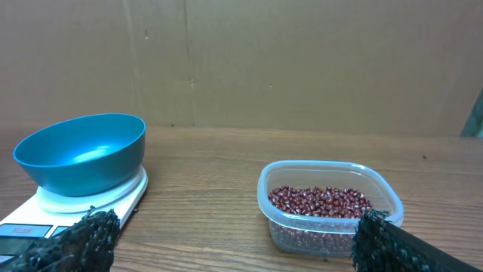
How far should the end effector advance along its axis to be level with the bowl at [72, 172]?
17.5 centimeters
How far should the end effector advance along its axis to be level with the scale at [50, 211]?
17.5 centimeters
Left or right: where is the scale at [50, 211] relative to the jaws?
left
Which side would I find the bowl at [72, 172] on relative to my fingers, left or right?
left
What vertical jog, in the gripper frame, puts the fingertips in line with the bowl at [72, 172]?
9.2 centimeters down
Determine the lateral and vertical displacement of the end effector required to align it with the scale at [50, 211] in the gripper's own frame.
25.0 centimeters to the left, 15.4 centimeters down
